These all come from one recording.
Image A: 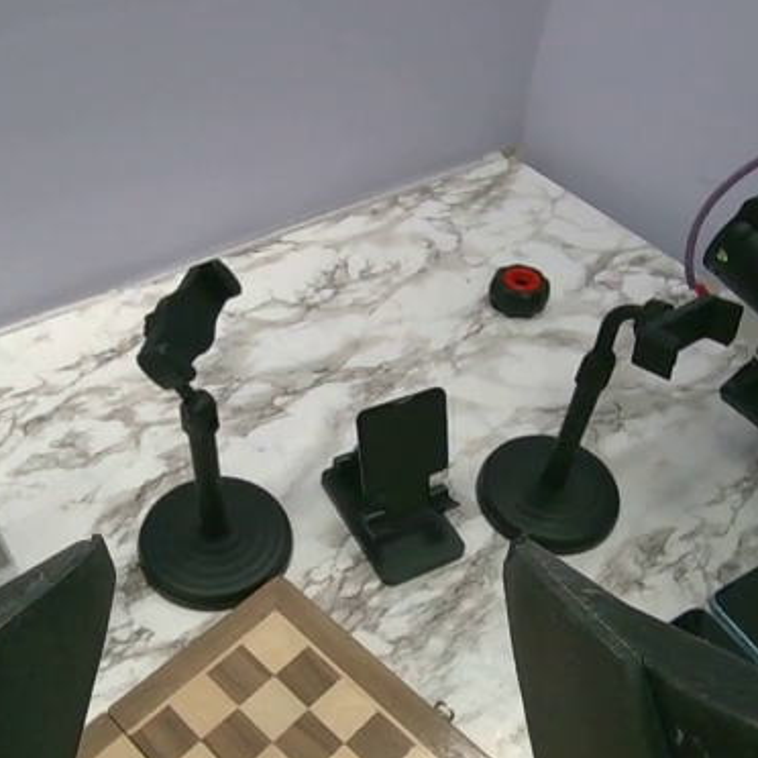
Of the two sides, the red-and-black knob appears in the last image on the right.
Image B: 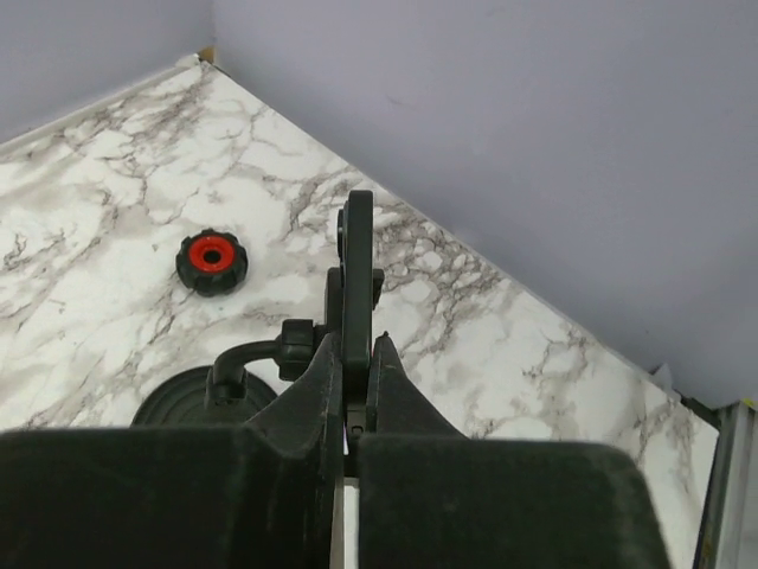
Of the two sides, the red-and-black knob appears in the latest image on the left.
